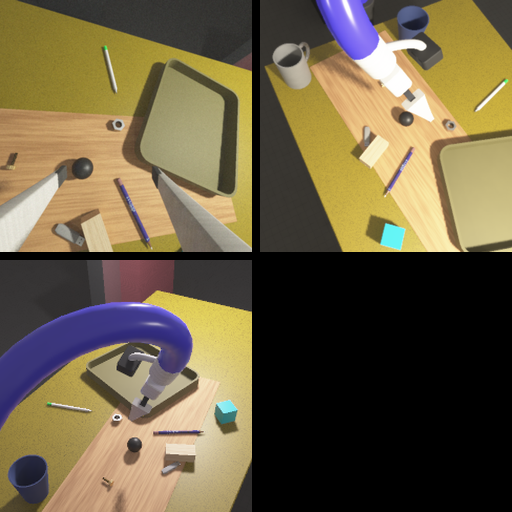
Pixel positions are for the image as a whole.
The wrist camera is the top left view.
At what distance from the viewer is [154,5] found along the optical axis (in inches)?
70.66

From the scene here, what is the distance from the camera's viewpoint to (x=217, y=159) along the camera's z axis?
36.8cm

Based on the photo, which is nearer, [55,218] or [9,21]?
[55,218]

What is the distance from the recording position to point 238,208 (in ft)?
1.15

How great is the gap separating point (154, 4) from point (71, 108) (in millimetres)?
2277

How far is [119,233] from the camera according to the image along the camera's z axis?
0.803ft

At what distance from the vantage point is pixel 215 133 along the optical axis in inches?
15.54

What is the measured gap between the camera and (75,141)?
264 mm

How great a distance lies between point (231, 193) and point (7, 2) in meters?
0.71

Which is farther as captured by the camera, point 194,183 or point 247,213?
point 247,213

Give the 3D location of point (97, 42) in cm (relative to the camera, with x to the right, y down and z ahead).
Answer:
(-8.2, -23.6, 36.0)

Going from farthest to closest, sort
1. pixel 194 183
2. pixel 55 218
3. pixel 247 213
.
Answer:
pixel 247 213, pixel 194 183, pixel 55 218

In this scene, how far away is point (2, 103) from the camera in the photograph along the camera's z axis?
240 millimetres

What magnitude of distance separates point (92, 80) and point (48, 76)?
10.2cm

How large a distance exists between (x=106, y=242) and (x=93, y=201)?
65 mm

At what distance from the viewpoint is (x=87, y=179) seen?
0.828 feet

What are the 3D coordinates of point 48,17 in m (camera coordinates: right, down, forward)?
(-0.211, -0.292, 0.331)
